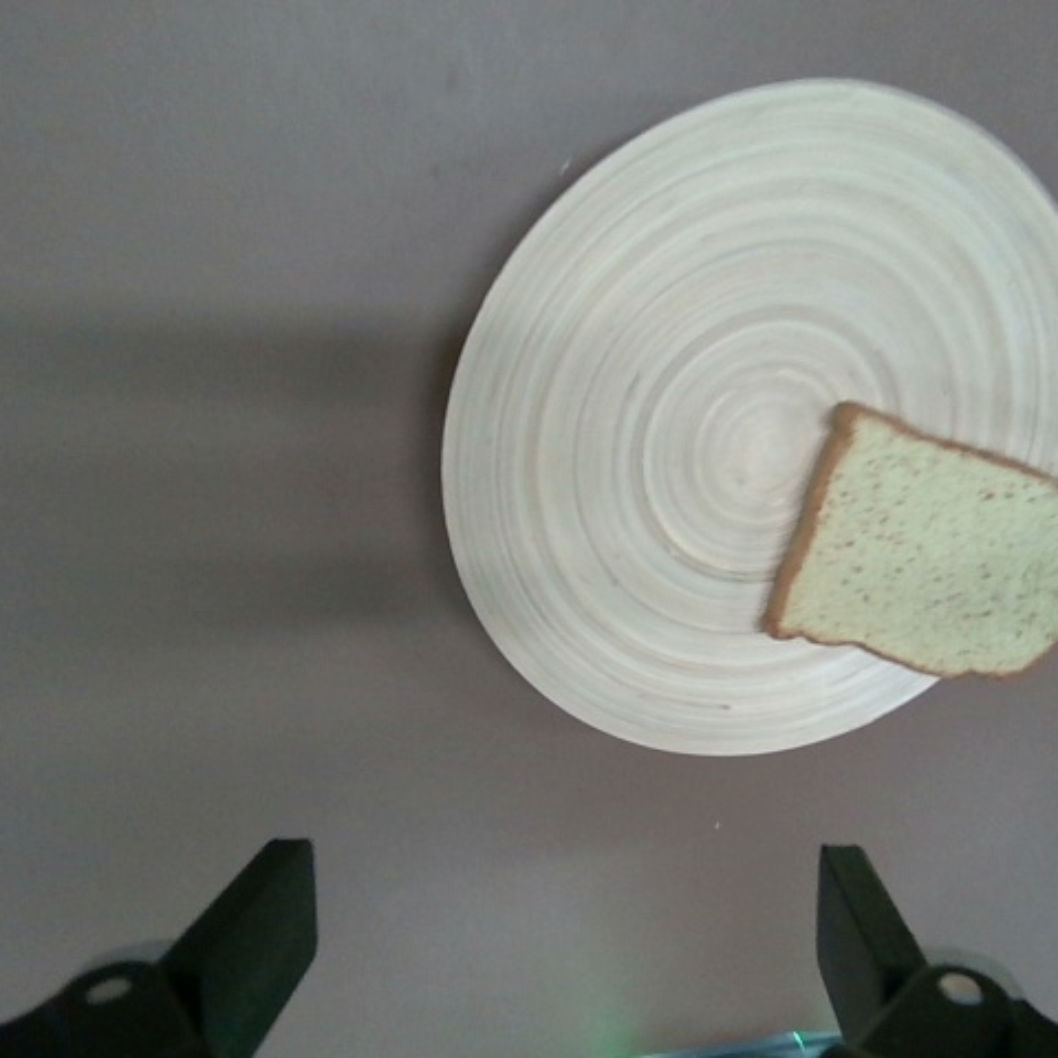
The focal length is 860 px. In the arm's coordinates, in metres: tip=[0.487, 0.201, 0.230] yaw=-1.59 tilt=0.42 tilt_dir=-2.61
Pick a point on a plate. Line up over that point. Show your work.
Plate: at (801, 247)
Spot straight below the gripper: (480, 482)
Offset right in the image ≈ 0.141 m
Offset up in the image ≈ 0.084 m
Image right, in the arm's axes = (cos(yaw), sin(yaw)) = (cos(-1.59), sin(-1.59)) = (-0.019, -1.000)
Image up, in the arm's axes = (-sin(yaw), cos(yaw)) = (1.000, -0.019)
Move = offset right × image right + offset up × image up = 0.141 × (-0.019, -1.000) + 0.084 × (1.000, -0.019) = (0.081, -0.143) m
Target = tip + move = (0.487, 0.201) + (0.081, -0.143) = (0.568, 0.058) m
Length of the move = √(0.081² + (-0.143)²) = 0.164 m
Lined up before the move (within 0.02 m)? 0.164 ≥ 0.02, so no
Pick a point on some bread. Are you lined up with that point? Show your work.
Bread: at (942, 556)
Spot straight below the gripper: (480, 482)
Offset right in the image ≈ 0.208 m
Offset up in the image ≈ -0.054 m
Image right, in the arm's axes = (cos(yaw), sin(yaw)) = (cos(-1.59), sin(-1.59)) = (-0.019, -1.000)
Image up, in the arm's axes = (-sin(yaw), cos(yaw)) = (1.000, -0.019)
Move = offset right × image right + offset up × image up = 0.208 × (-0.019, -1.000) + (-0.054) × (1.000, -0.019) = (-0.058, -0.207) m
Target = tip + move = (0.487, 0.201) + (-0.058, -0.207) = (0.429, -0.006) m
Length of the move = √((-0.058)² + (-0.207)²) = 0.215 m
Lined up (within 0.02 m)? 0.215 ≥ 0.02, so no
